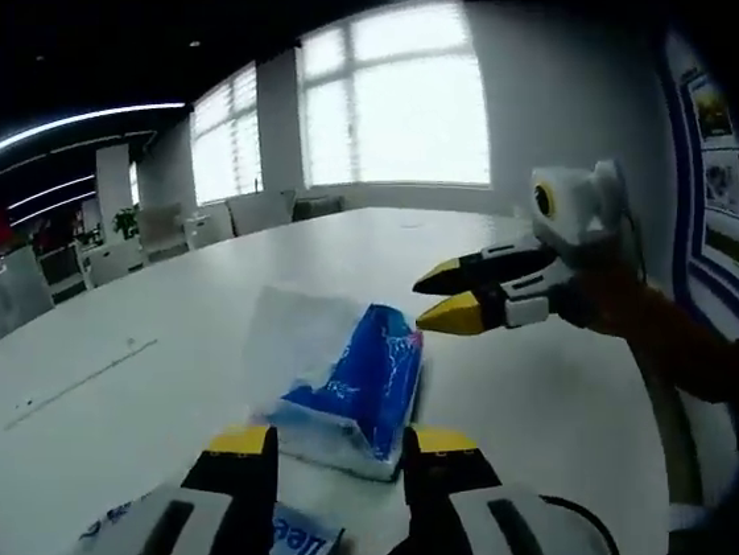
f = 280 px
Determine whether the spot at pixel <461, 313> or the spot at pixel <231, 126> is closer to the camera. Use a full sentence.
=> Weighing the spot at pixel <461, 313> against the spot at pixel <231, 126> for camera distance, the nearer is the spot at pixel <461, 313>.
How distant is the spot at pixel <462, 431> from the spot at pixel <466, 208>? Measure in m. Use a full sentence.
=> The spot at pixel <466, 208> and the spot at pixel <462, 431> are 2.01 m apart.
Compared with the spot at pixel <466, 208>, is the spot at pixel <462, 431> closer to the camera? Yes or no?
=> yes
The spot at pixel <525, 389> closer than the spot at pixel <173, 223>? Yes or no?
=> yes
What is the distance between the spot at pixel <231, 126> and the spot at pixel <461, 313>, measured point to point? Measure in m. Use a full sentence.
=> The vector from the spot at pixel <231, 126> to the spot at pixel <461, 313> has a length of 3.97 m.
